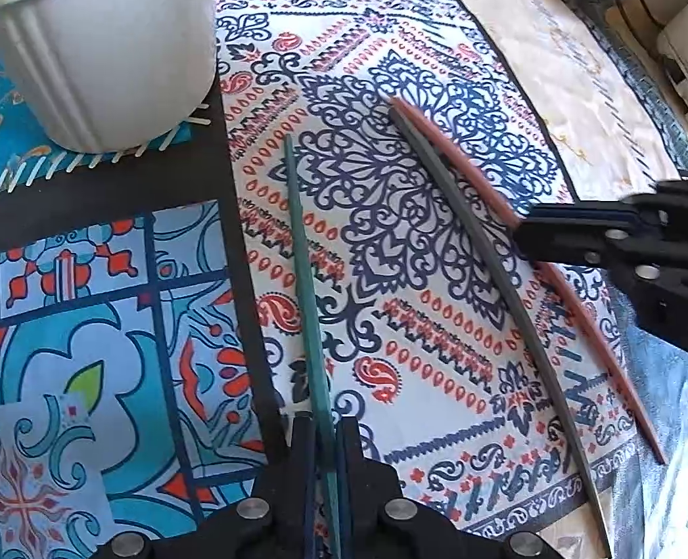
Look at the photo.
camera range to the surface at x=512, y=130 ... 0.19 metres
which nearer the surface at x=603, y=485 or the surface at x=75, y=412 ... The surface at x=75, y=412
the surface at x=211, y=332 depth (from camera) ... 0.13 metres
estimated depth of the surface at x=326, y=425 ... 0.12 metres
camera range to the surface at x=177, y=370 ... 0.12 metres
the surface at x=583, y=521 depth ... 0.13 metres
